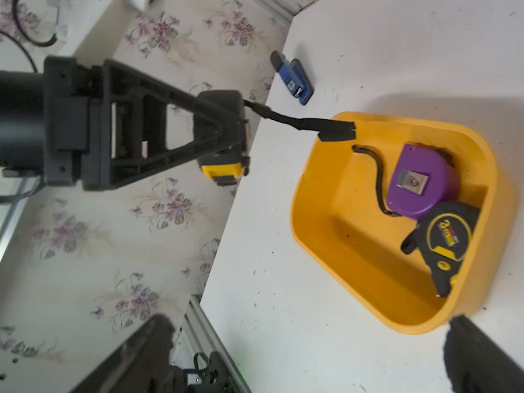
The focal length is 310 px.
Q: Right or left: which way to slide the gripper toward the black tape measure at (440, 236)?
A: Right
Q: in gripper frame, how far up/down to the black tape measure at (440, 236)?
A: Down by 9.0 cm
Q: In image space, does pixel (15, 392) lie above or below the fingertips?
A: Below
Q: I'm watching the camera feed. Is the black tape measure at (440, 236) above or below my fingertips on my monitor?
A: Above
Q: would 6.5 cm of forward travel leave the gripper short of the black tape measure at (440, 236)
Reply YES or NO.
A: YES
